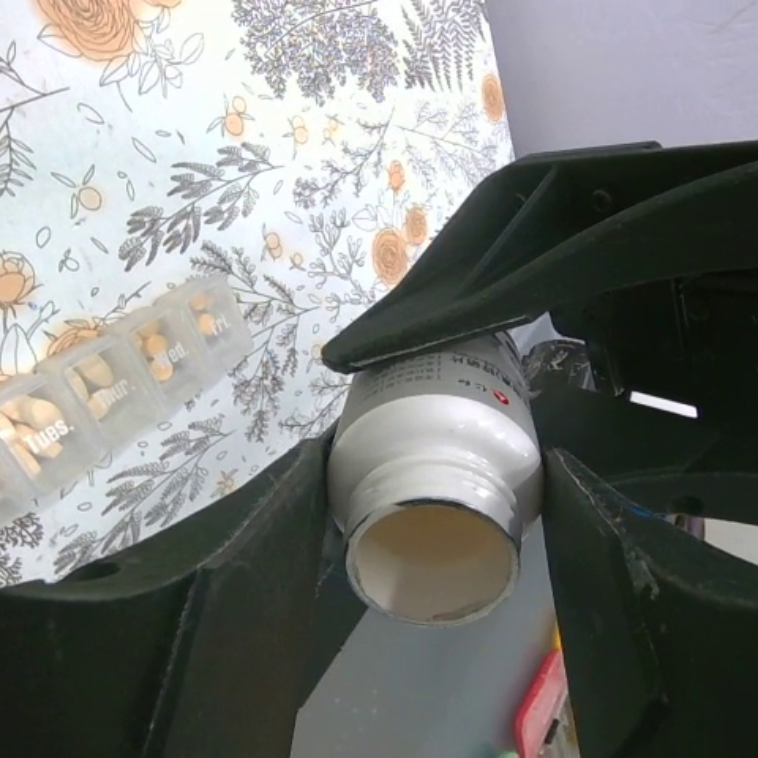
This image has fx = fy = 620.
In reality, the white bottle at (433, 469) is 4.7 centimetres wide.
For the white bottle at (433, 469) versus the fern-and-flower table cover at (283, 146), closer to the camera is the white bottle.
